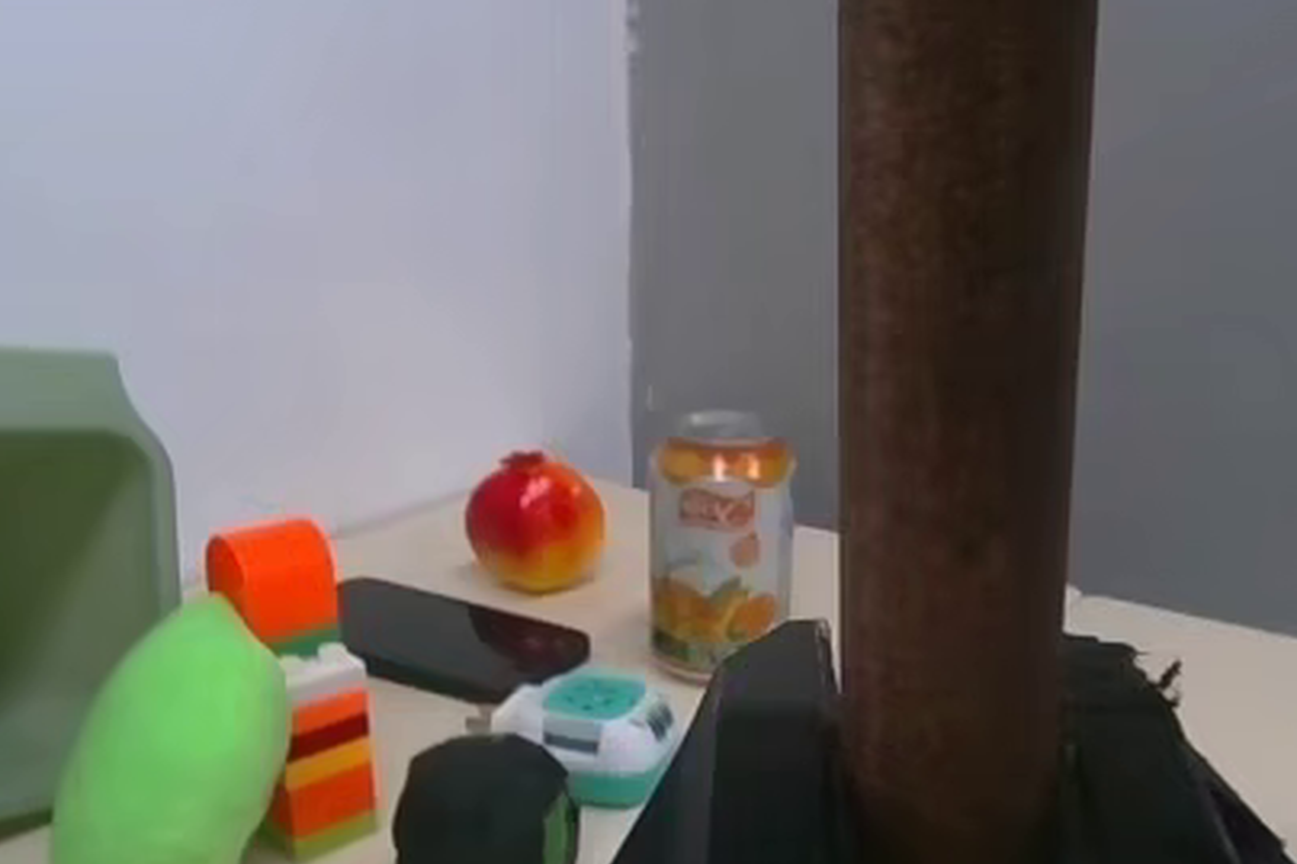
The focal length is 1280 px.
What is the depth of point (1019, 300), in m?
0.06
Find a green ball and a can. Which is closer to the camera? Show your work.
Green ball: at (174, 766), depth: about 36.6 cm
Can: at (717, 473), depth: about 53.7 cm
Depths: 36.6 < 53.7
Closer: green ball
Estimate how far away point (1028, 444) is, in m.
0.07
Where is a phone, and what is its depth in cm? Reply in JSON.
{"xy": [396, 650], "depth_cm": 56.8}
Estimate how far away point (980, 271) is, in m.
0.06
